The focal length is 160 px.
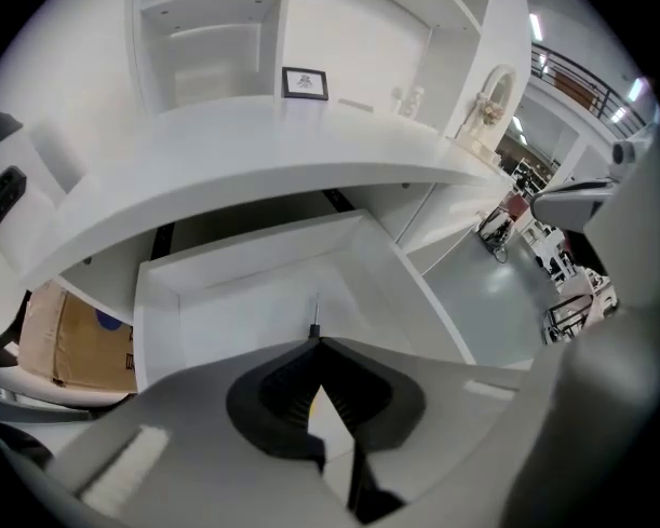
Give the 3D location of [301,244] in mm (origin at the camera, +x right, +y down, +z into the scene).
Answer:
(-41, -29, 235)

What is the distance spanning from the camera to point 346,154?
0.269ft

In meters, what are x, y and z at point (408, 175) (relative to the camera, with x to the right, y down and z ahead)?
(0.060, -0.066, 0.107)

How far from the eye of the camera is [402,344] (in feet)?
0.748

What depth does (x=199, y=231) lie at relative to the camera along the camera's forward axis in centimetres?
26.0

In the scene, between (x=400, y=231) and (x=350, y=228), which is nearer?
(x=400, y=231)

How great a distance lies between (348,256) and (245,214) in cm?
22.7

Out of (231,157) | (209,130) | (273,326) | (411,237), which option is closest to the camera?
(231,157)

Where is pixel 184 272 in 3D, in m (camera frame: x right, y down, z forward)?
(-0.187, 0.013, 0.164)

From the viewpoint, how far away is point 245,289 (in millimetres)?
223

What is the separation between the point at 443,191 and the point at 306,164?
0.191 metres

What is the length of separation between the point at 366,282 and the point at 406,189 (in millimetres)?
156

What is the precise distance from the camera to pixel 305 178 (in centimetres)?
7.5

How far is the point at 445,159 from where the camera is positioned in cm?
14.5

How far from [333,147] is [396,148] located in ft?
0.209

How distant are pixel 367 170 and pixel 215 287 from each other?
0.249m

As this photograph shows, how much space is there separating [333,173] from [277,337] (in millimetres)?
202

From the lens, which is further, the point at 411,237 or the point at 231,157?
the point at 411,237

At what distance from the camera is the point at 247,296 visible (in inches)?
8.60

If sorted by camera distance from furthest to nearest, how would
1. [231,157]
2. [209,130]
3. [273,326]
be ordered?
[273,326], [209,130], [231,157]

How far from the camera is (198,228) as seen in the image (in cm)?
26.3

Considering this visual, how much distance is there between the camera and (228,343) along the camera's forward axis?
17.9 cm

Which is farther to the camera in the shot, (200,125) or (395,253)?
(395,253)
